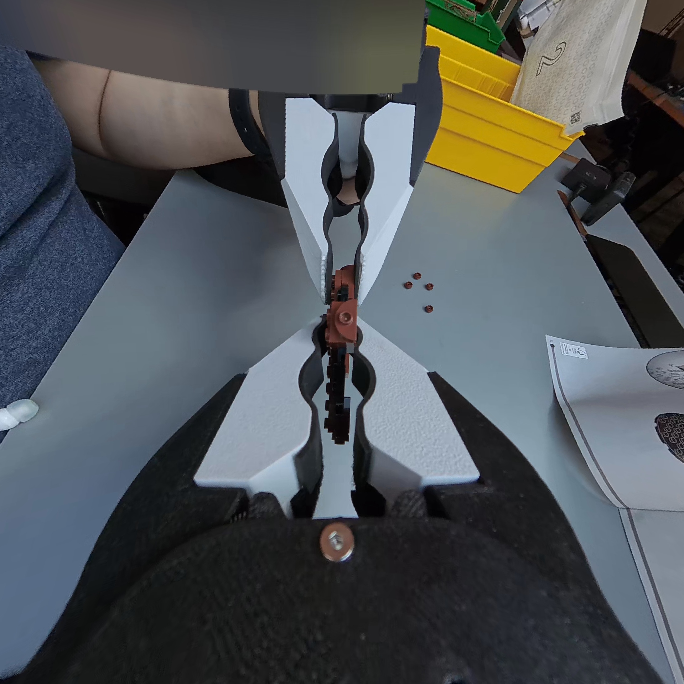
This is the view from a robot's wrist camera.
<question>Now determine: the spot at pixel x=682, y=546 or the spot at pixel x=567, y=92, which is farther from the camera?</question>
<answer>spot at pixel x=567, y=92</answer>
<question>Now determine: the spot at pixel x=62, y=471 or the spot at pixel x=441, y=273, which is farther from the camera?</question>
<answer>spot at pixel x=441, y=273</answer>
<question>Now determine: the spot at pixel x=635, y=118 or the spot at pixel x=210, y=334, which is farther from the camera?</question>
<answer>spot at pixel x=635, y=118</answer>
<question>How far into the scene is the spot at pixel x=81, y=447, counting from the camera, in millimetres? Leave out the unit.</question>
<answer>167</answer>
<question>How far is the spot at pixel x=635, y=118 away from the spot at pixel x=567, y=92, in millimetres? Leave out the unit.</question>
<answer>2163</answer>
